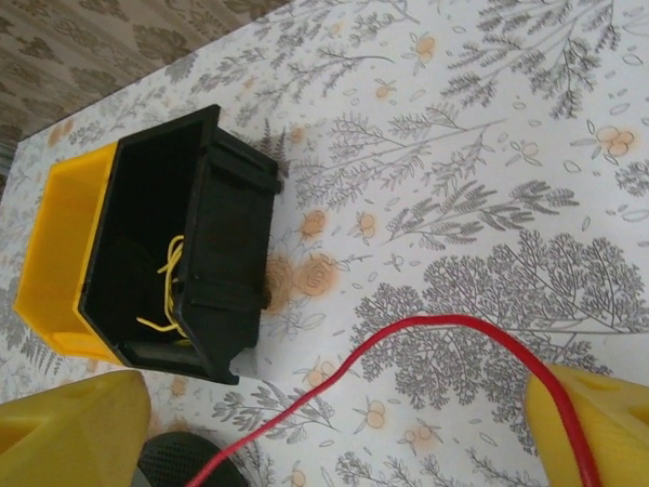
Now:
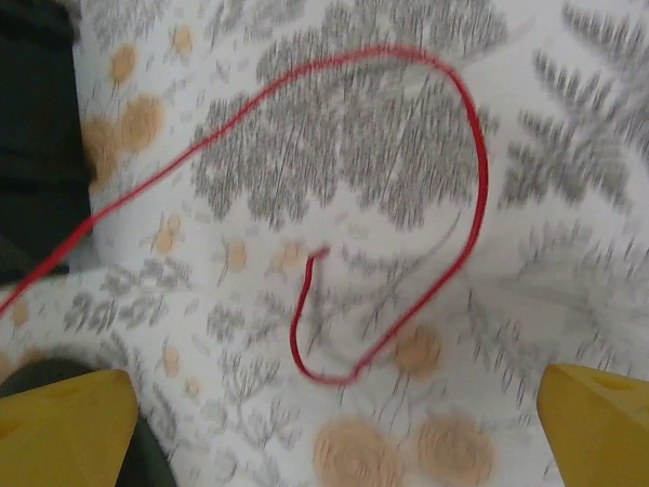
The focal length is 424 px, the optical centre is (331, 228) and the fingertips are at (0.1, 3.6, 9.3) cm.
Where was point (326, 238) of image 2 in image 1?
[458, 433]
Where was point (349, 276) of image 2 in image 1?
[472, 477]
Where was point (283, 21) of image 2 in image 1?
[456, 242]
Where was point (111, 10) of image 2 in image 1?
[314, 178]
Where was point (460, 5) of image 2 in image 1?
[614, 283]
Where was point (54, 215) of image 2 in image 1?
[237, 333]
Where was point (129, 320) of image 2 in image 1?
[269, 432]
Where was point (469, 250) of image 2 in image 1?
out of view
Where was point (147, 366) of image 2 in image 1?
[276, 476]
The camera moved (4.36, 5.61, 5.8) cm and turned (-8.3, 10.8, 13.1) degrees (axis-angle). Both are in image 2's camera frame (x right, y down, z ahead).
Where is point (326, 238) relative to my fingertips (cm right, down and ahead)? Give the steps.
In image 1: (458, 433)
Lens distortion: small
Without the rotation = (458, 433) rotated by (8.3, -10.8, -13.1) degrees = (403, 333)
Disparity in y = 333 − 238 = 95 px
Pixels from centre = 333 − 228 = 105 px
Depth = (focal length × move down − pixels from centre × move ahead) ÷ disparity = (424 × 5.61 − 105 × 5.8) ÷ 95 = (2378.64 − 609) ÷ 95 = 1769.64 ÷ 95 = 18.6 cm
Right of the camera = (x − centre x) × depth ÷ focal length = (326 − 331) × 18.6 ÷ 424 = -0.2 cm
Down from the camera = (y − centre y) × depth ÷ focal length = (238 − 228) × 18.6 ÷ 424 = 0.4 cm
Offset = (right, down, depth) − fingertips = (-0.2, 0.4, 18.6) − (0.1, 3.6, 9.3) = (-0.3, -3.2, 9.3) cm
Between the fingers? no
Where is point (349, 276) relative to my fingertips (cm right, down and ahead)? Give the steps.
In image 1: (472, 477)
Lens distortion: small
Without the rotation = (472, 477) rotated by (8.3, -10.8, -13.1) degrees = (422, 366)
Disparity in y = 366 − 276 = 90 px
Pixels from centre = 366 − 228 = 138 px
Depth = (focal length × move down − pixels from centre × move ahead) ÷ disparity = (424 × 5.61 − 138 × 5.8) ÷ 90 = (2378.64 − 800.4) ÷ 90 = 1578.24 ÷ 90 = 17.5 cm
Right of the camera = (x − centre x) × depth ÷ focal length = (349 − 331) × 17.5 ÷ 424 = 0.7 cm
Down from the camera = (y − centre y) × depth ÷ focal length = (276 − 228) × 17.5 ÷ 424 = 2.0 cm
Offset = (right, down, depth) − fingertips = (0.7, 2.0, 17.5) − (0.1, 3.6, 9.3) = (0.6, -1.6, 8.2) cm
Between the fingers? no
